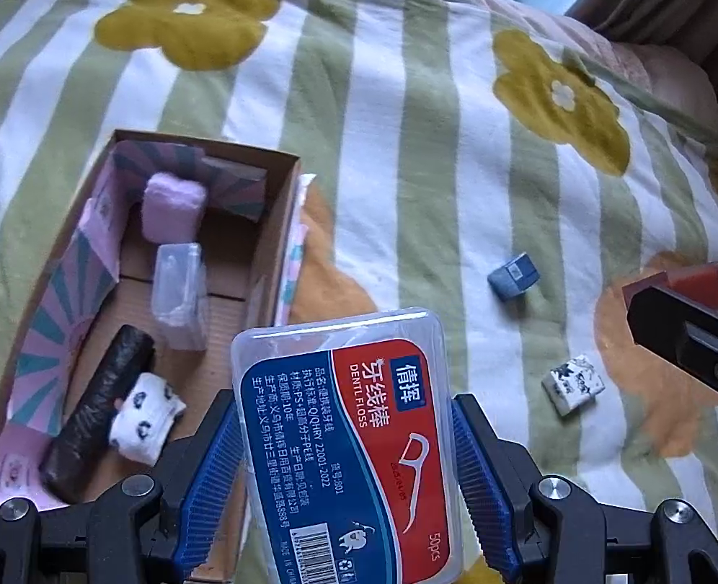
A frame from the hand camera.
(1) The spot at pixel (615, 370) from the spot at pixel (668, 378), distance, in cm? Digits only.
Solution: 8.8
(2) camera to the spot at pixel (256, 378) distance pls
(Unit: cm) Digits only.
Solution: 10.1
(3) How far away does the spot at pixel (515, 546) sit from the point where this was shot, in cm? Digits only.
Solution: 6.7
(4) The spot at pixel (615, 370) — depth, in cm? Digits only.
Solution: 45.3
